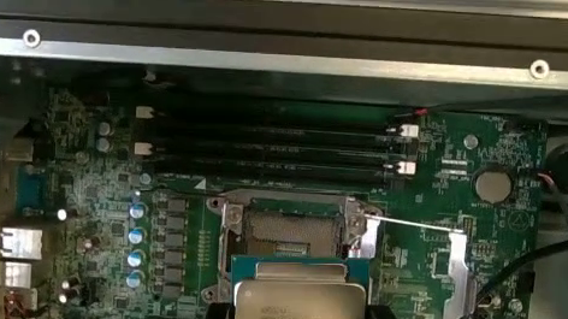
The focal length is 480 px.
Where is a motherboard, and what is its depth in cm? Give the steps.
Position in the image: (160, 185)
Opposite edges: (45, 225), (537, 217)
Apparent size = sqrt((537 - 45)^2 + (225 - 217)^2) = 492 px
True size: about 29.0 cm
Distance = focal length * true size / apparent size = 480 * 29.0 / 492 = 28.3 cm
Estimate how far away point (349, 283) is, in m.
0.15
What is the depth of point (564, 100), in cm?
21.2
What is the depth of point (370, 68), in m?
0.13
